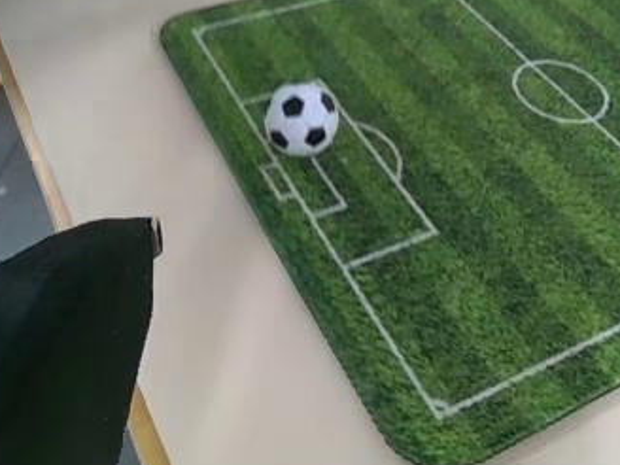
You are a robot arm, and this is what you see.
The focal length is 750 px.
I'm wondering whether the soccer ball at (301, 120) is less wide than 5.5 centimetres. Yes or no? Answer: yes
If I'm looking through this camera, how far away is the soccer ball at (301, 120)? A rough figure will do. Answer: 23 centimetres
